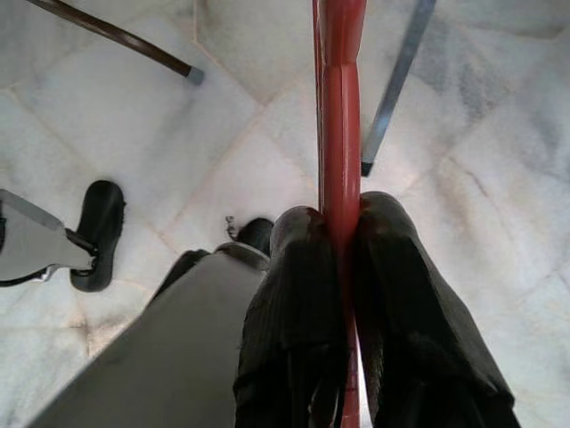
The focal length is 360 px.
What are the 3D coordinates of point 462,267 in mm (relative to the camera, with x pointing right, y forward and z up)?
(305, 612, -106)

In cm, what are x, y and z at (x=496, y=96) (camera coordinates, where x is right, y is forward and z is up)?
(35.2, 59.1, 18.5)

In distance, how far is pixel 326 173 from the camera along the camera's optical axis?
3.25 inches

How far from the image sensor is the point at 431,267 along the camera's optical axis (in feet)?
0.217

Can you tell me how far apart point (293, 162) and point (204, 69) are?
0.712 ft

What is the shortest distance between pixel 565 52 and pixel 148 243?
776 millimetres

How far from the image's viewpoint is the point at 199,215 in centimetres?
61.5

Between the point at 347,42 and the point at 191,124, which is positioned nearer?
the point at 347,42

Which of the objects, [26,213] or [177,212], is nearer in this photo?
[26,213]

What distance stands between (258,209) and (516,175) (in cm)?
44.4

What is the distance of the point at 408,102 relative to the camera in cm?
59.1

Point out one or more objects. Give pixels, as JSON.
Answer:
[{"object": "red hanger", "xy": [341, 115]}]

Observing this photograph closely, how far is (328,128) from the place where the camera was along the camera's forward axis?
0.081 meters

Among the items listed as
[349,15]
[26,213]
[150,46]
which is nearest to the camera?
[349,15]

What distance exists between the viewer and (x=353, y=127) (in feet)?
0.262

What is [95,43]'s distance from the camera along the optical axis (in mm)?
597

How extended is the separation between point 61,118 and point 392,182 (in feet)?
1.919

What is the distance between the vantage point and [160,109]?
1.979ft
